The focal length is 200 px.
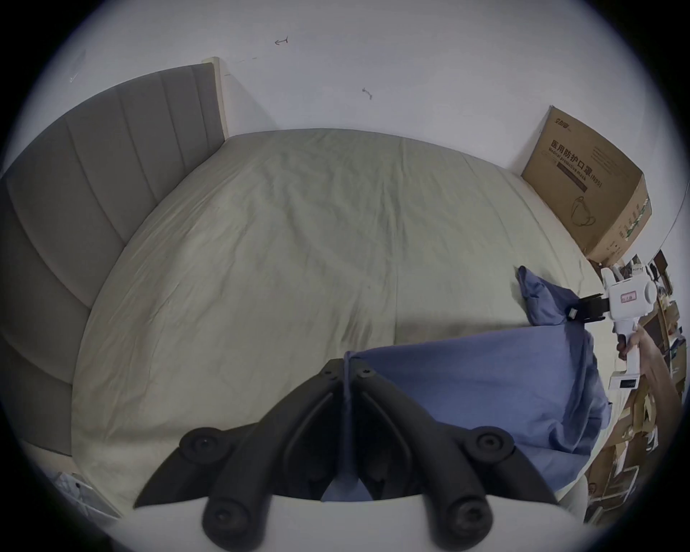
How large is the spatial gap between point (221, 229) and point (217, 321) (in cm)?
17.1

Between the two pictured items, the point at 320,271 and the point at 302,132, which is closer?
the point at 320,271

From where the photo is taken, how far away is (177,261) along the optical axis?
25.3 centimetres

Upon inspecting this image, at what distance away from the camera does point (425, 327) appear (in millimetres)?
230

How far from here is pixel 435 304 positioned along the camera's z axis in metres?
0.250

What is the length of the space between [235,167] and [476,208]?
0.623 metres

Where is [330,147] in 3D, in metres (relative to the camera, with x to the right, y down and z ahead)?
(-0.043, -0.386, 0.531)

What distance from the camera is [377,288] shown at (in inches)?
10.09

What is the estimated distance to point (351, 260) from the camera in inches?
10.97

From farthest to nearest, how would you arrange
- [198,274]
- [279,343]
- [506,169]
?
1. [506,169]
2. [198,274]
3. [279,343]

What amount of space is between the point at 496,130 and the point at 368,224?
0.931 m

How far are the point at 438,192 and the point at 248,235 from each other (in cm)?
41.8

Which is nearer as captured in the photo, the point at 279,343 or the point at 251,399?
the point at 251,399

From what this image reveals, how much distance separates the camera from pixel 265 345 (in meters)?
0.202

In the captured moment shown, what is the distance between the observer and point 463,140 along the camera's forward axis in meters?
0.681

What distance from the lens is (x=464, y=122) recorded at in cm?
61.3

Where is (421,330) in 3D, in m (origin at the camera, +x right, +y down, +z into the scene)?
(0.090, 0.063, 0.227)

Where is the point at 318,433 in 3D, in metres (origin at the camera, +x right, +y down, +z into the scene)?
(-0.011, 0.062, 0.066)

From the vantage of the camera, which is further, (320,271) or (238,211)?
(238,211)

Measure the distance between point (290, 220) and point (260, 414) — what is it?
0.277 meters

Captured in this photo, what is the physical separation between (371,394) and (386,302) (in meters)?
0.175

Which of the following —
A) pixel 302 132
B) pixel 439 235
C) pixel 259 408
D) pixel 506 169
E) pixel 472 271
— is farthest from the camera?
pixel 506 169

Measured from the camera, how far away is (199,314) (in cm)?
21.1
